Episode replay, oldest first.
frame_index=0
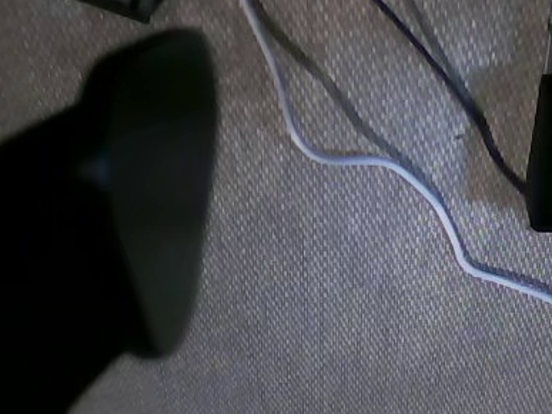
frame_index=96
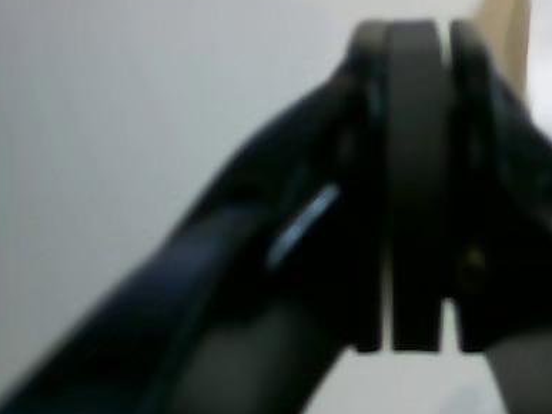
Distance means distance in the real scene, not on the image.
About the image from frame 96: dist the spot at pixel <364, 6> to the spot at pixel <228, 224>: 27.4 centimetres.
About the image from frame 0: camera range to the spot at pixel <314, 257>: 62.7 centimetres.
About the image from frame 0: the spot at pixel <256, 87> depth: 55.4 centimetres.
